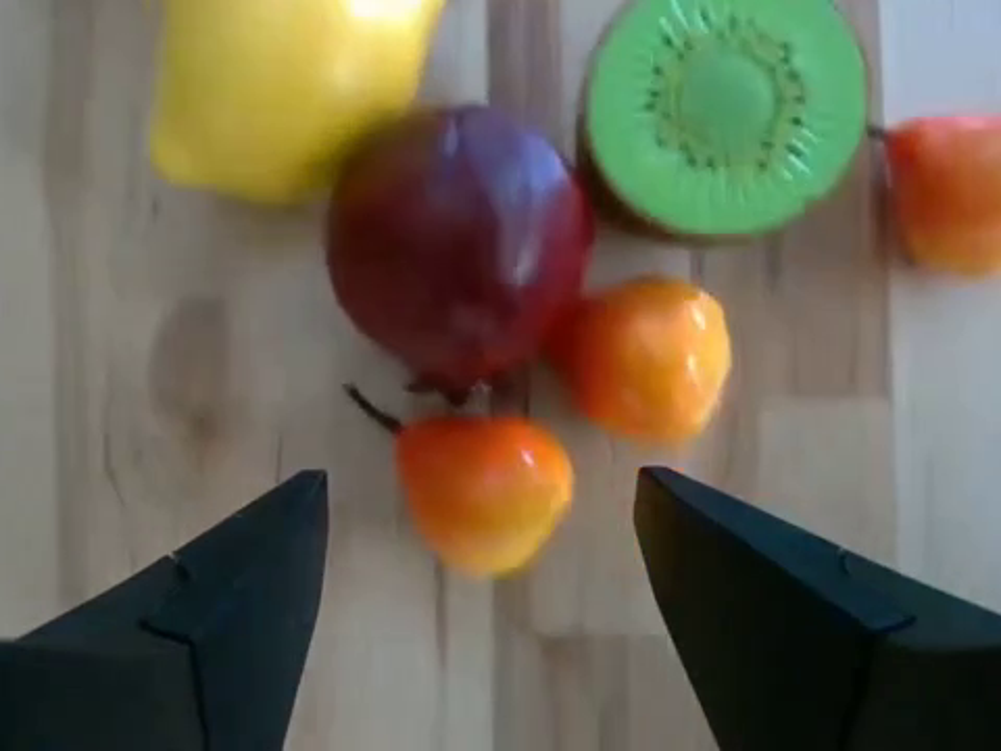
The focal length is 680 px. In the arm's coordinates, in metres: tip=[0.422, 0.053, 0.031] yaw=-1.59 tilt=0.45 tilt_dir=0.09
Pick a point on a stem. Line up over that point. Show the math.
Stem: at (386, 420)
Spot straight below the gripper: (494, 487)
Gap right in the picture ≈ -0.022 m
Gap up in the picture ≈ 0.013 m
Picture right, in the arm's axes = (cos(yaw), sin(yaw)) = (cos(-1.59), sin(-1.59)) = (-0.019, -1.000)
Picture up, in the arm's axes = (-sin(yaw), cos(yaw)) = (1.000, -0.019)
Move = gap right × picture right + gap up × picture up = -0.022 × (-0.019, -1.000) + 0.013 × (1.000, -0.019) = (0.013, 0.022) m
New position = tip + move = (0.422, 0.053) + (0.013, 0.022) = (0.435, 0.075) m
Length of the move = √(0.013² + 0.022²) = 0.026 m
Lined up already (within 0.02 m)? 0.026 ≥ 0.02, so no
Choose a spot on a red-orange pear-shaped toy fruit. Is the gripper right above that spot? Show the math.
Red-orange pear-shaped toy fruit: at (985, 170)
Spot straight below the gripper: (494, 487)
Gap right in the picture ≈ 0.092 m
Gap up in the picture ≈ 0.059 m
Picture right, in the arm's axes = (cos(yaw), sin(yaw)) = (cos(-1.59), sin(-1.59)) = (-0.019, -1.000)
Picture up, in the arm's axes = (-sin(yaw), cos(yaw)) = (1.000, -0.019)
Move = gap right × picture right + gap up × picture up = 0.092 × (-0.019, -1.000) + 0.059 × (1.000, -0.019) = (0.057, -0.093) m
New position = tip + move = (0.422, 0.053) + (0.057, -0.093) = (0.479, -0.040) m
Length of the move = √(0.057² + (-0.093)²) = 0.109 m
Lined up (within 0.02 m)? 0.109 ≥ 0.02, so no
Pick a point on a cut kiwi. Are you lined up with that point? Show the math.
Cut kiwi: at (724, 97)
Spot straight below the gripper: (494, 487)
Gap right in the picture ≈ 0.040 m
Gap up in the picture ≈ 0.068 m
Picture right, in the arm's axes = (cos(yaw), sin(yaw)) = (cos(-1.59), sin(-1.59)) = (-0.019, -1.000)
Picture up, in the arm's axes = (-sin(yaw), cos(yaw)) = (1.000, -0.019)
Move = gap right × picture right + gap up × picture up = 0.040 × (-0.019, -1.000) + 0.068 × (1.000, -0.019) = (0.067, -0.041) m
New position = tip + move = (0.422, 0.053) + (0.067, -0.041) = (0.489, 0.012) m
Length of the move = √(0.067² + (-0.041)²) = 0.079 m
Lined up (within 0.02 m)? 0.079 ≥ 0.02, so no
